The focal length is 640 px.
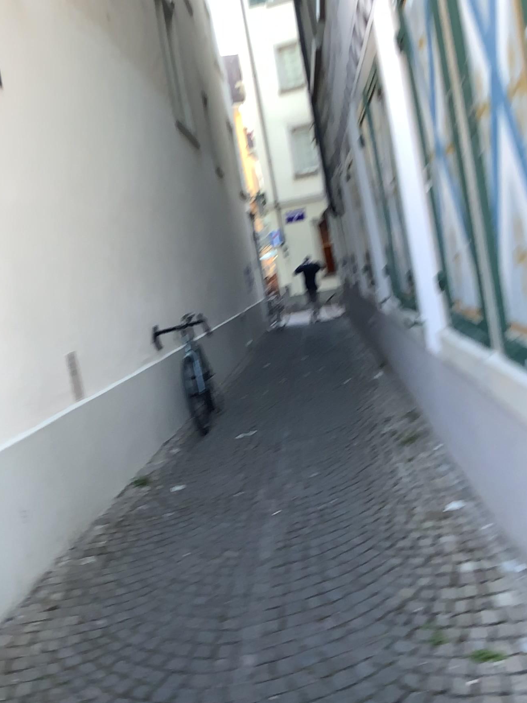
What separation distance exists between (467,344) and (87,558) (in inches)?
80.9

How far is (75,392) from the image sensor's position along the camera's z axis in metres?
3.85

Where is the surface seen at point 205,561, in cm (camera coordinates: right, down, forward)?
(-27, 97, 299)

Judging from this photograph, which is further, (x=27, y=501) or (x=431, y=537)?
(x=27, y=501)

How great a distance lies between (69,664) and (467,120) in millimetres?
2272

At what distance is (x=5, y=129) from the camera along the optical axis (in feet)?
11.2

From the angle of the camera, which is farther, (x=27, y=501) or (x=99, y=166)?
(x=99, y=166)

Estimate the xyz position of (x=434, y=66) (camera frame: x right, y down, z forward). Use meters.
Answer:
(0.62, -1.03, 2.29)

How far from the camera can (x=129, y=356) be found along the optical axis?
4.99 metres

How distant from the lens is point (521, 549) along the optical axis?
235cm

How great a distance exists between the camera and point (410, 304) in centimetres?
410

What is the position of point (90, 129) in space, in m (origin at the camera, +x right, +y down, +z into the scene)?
(-1.30, -1.66, 4.76)

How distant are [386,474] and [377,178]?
208 centimetres

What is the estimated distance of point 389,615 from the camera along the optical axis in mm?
2226

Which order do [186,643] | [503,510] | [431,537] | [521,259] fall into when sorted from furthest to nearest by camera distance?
[431,537] → [503,510] → [186,643] → [521,259]

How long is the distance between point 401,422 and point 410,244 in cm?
162

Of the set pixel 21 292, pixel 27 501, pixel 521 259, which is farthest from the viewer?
pixel 21 292

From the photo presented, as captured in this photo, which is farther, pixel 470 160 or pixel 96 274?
pixel 96 274

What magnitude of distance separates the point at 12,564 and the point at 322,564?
52.5 inches

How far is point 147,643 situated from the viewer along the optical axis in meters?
2.36

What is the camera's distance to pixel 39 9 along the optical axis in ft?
13.6

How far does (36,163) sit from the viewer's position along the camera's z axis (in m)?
3.75

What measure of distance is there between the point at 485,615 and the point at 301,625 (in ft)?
2.07
